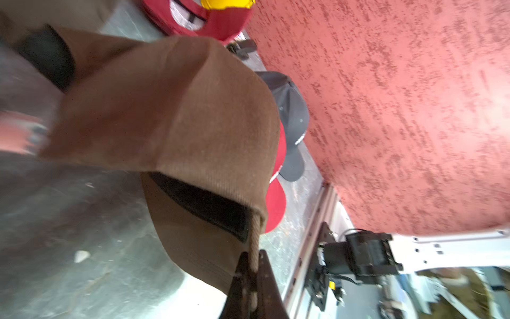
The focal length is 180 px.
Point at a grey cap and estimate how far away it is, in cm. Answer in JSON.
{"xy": [294, 116], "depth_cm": 37.7}
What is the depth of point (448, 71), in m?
0.455
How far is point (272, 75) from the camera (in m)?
0.420
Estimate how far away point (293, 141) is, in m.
0.409
